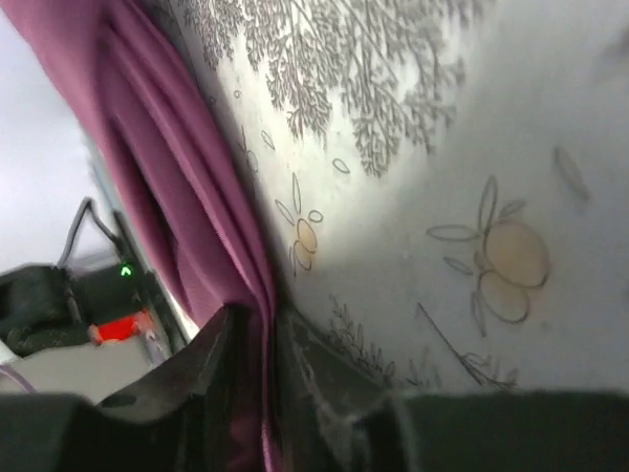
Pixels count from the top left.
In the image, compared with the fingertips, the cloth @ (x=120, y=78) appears higher.
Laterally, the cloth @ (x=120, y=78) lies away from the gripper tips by 4.3 cm left.
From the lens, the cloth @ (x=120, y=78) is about 14.1 cm away.
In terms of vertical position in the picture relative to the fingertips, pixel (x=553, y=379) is further down.
